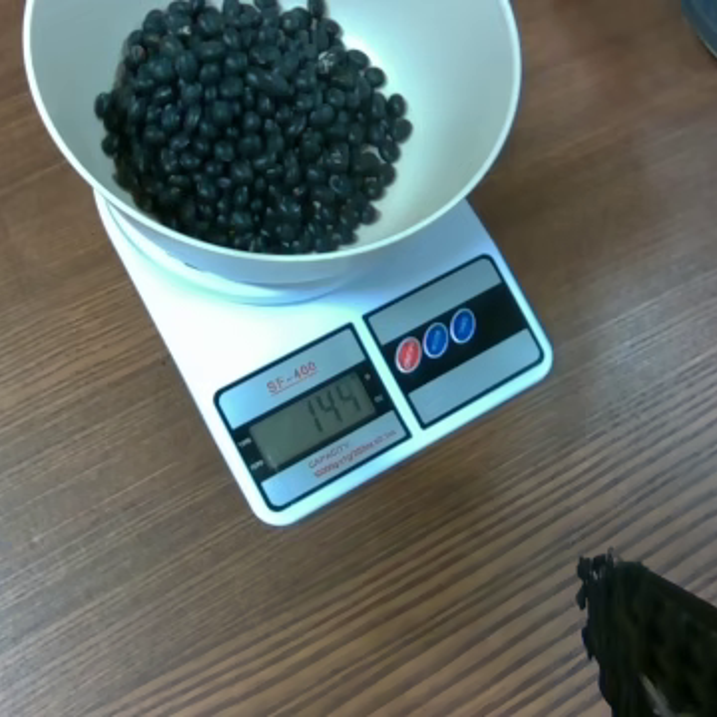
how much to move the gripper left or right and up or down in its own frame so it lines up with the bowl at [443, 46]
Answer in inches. right: 2.3 inches, up: 2.8 inches
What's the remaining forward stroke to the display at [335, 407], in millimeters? 166 millimeters
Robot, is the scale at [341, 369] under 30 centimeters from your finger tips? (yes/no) yes
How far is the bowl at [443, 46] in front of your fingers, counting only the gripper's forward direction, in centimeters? 22.2 centimeters
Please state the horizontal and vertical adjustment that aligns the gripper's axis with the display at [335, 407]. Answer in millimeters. right: 15 millimeters, down: 66 millimeters
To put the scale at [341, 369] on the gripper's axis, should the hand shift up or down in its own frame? down
